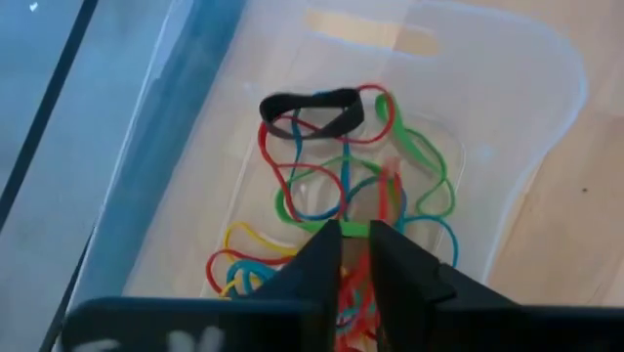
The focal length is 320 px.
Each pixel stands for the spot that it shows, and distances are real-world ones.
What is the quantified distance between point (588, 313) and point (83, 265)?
246 millimetres

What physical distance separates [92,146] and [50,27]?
0.10 m

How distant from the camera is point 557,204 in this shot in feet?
0.50

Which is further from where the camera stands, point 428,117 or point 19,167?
point 19,167

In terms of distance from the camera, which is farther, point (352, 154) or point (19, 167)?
point (19, 167)

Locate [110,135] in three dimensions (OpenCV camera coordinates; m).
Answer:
(-0.131, -0.026, 0.207)

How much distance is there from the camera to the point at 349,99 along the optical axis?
167mm

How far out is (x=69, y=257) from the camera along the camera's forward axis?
0.20 metres

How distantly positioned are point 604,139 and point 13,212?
0.36 metres

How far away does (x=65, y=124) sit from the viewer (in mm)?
215

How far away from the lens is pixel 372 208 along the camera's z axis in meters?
0.17

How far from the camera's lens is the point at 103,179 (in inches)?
8.06

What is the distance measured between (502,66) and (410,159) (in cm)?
6.8

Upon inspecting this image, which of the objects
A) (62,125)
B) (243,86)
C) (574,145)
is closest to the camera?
(574,145)

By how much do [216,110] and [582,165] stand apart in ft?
0.65

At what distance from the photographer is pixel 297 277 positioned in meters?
0.07

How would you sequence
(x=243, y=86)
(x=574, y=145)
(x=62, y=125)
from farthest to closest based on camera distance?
(x=62, y=125), (x=243, y=86), (x=574, y=145)

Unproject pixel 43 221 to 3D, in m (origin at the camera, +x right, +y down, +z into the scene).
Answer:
(-0.180, 0.031, 0.211)

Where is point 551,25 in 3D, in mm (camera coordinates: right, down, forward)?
(124, -78, 162)

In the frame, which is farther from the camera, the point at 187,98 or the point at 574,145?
the point at 187,98

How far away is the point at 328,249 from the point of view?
0.08 m

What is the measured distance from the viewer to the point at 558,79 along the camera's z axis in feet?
0.52

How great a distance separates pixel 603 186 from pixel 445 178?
0.07 meters
